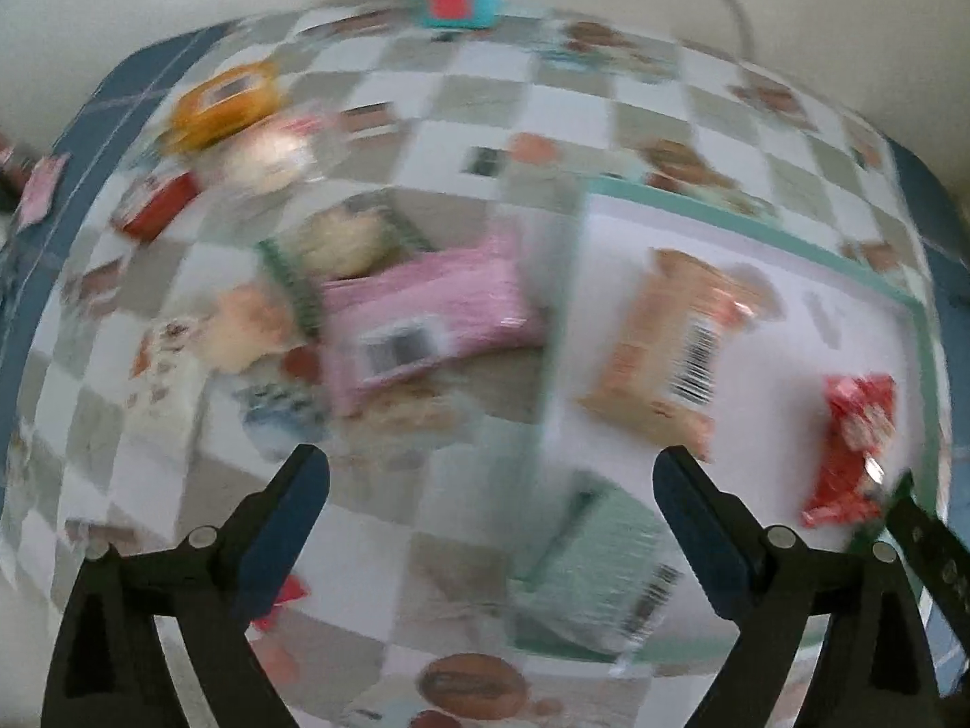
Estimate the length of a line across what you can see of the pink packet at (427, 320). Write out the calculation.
Actual size ≈ 9.8 cm
Opposite edges: (322, 353), (522, 292)
Apparent size = √((522 - 322)² + (353 - 292)²) = 209 px
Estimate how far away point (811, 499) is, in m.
0.17
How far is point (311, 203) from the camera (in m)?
0.24
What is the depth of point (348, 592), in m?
0.17
